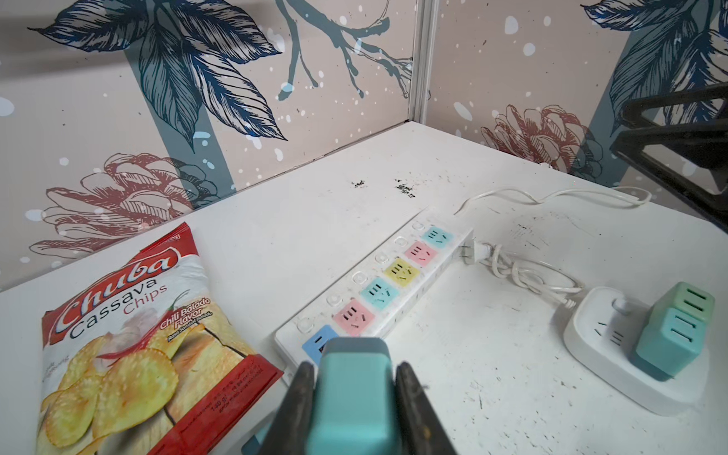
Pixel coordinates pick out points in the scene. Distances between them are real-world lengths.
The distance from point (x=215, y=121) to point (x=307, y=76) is 21cm.
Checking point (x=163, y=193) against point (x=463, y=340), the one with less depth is point (x=463, y=340).
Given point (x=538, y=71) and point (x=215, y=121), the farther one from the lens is point (x=538, y=71).
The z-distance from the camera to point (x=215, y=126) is 51cm.
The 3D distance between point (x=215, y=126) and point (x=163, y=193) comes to 15cm.
